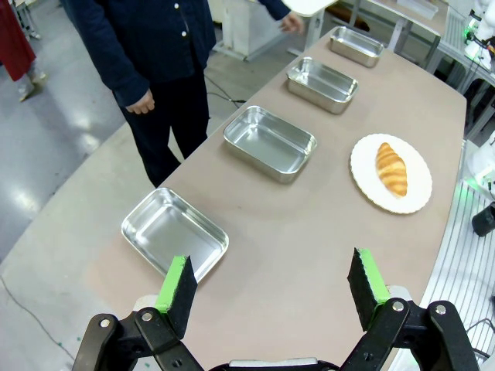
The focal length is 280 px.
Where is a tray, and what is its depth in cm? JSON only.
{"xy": [165, 228], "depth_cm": 52.8}
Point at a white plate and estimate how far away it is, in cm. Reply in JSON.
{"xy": [363, 156], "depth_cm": 62.8}
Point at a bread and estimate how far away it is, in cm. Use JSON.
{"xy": [390, 166], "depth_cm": 59.0}
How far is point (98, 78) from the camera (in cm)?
215.8
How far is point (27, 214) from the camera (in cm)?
150.5
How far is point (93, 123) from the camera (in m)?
1.89
